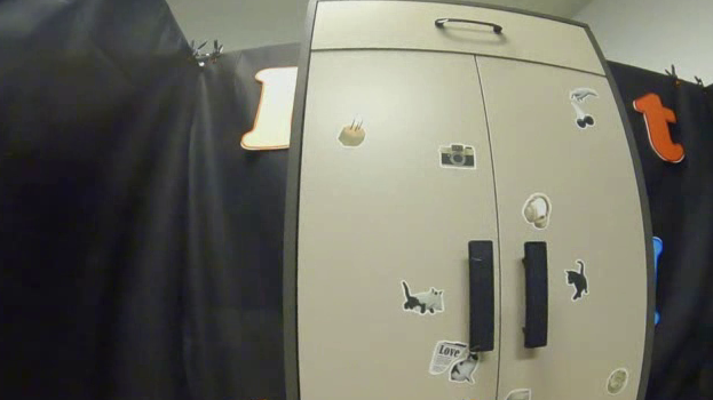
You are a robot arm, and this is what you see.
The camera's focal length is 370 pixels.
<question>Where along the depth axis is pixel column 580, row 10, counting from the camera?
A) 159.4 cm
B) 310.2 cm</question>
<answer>A</answer>
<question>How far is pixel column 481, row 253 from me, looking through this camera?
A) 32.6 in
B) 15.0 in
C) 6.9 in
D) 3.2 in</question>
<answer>B</answer>
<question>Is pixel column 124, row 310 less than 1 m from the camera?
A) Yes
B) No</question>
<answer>A</answer>
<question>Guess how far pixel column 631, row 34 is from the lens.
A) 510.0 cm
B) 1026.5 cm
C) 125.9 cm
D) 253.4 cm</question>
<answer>C</answer>
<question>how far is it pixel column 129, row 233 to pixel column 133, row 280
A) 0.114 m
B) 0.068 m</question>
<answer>A</answer>
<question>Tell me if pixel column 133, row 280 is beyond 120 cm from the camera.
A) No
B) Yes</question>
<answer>A</answer>
